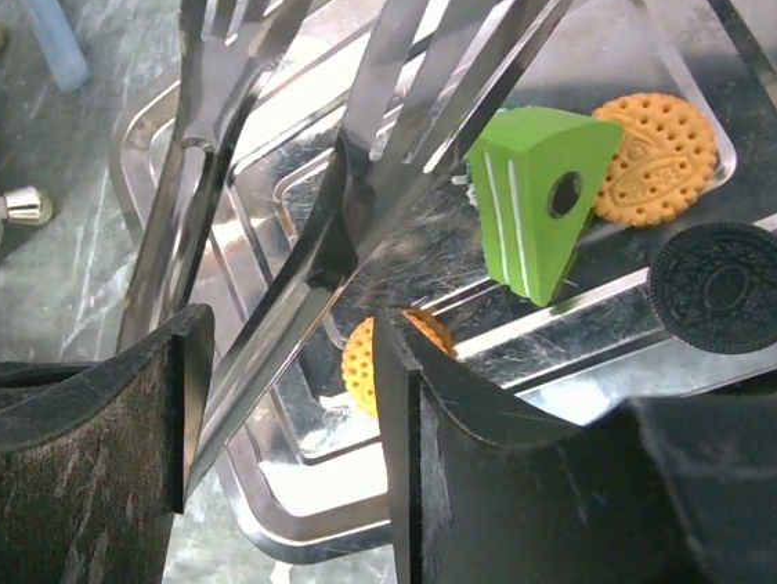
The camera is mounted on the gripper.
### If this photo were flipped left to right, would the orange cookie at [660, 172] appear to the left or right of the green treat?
left

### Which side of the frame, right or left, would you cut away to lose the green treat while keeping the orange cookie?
left

